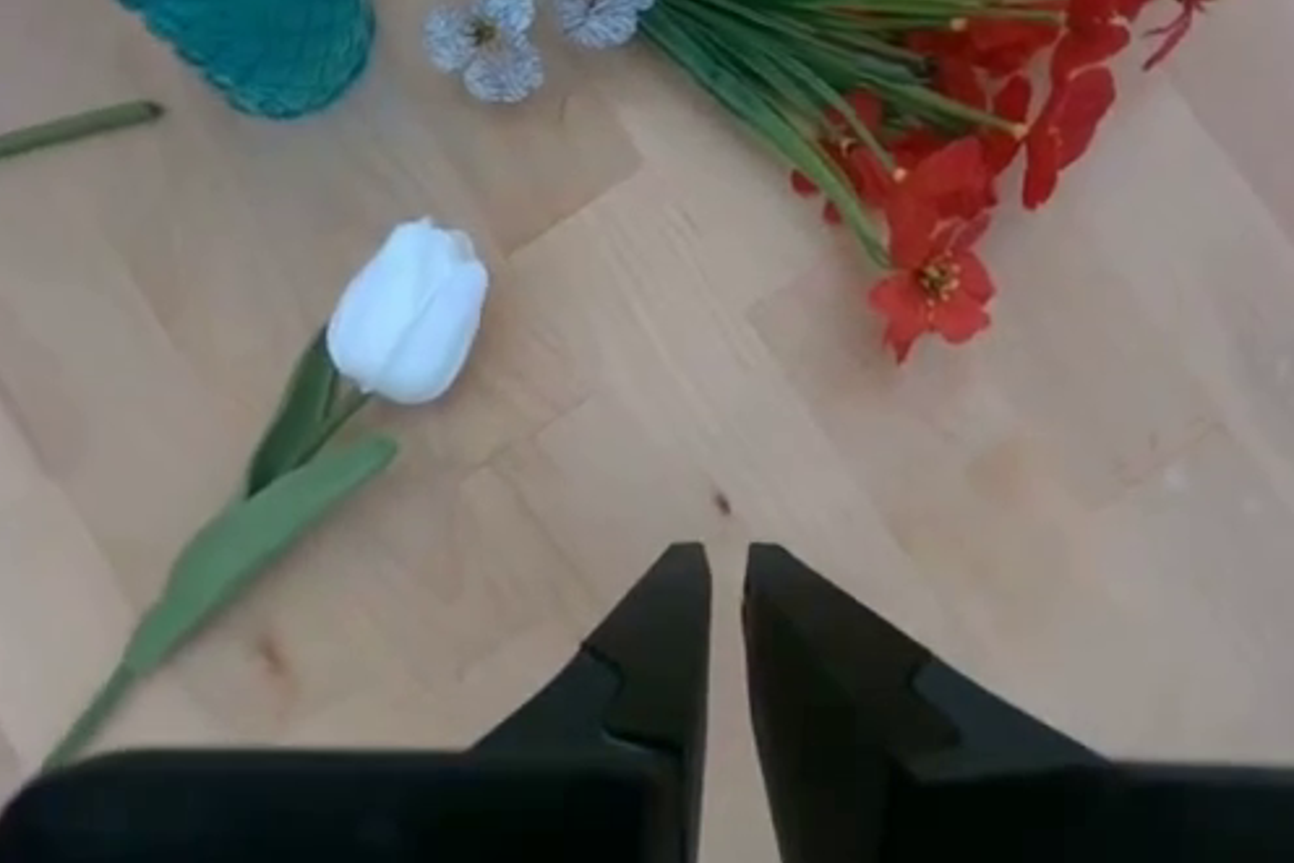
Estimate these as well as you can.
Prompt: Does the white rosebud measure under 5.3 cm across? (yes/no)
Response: yes

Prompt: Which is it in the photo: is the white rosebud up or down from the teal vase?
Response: down

